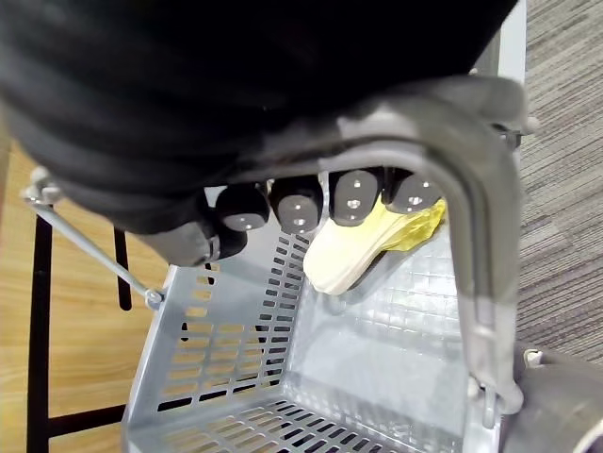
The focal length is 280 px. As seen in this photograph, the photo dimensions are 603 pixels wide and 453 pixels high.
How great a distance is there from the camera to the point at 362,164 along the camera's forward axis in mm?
63

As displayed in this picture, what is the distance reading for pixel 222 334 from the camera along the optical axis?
292mm

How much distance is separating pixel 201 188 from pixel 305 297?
0.32 meters

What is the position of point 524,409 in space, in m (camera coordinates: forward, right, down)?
(0.153, 0.125, 0.093)

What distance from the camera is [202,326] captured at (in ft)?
0.90

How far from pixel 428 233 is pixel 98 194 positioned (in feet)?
0.97

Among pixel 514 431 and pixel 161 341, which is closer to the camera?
pixel 514 431

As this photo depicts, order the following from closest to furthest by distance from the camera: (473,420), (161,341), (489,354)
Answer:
(489,354) → (473,420) → (161,341)

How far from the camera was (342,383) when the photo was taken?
319 millimetres

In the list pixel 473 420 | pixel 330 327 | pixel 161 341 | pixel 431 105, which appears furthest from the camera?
pixel 330 327

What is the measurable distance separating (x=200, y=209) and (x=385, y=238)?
0.24 metres

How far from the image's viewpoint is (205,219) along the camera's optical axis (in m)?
0.09

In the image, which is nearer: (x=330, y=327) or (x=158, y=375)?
(x=158, y=375)

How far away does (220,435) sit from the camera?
0.26m

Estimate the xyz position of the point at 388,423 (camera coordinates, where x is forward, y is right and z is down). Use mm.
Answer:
(284, 95, 185)

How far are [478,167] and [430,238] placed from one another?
0.27m

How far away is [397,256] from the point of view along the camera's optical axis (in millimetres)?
319

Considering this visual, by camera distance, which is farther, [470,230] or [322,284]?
[322,284]

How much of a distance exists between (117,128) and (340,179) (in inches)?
2.32

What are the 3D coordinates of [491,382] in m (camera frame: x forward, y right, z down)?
(0.099, 0.069, 0.050)

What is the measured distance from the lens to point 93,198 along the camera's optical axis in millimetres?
62

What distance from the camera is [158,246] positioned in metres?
0.09
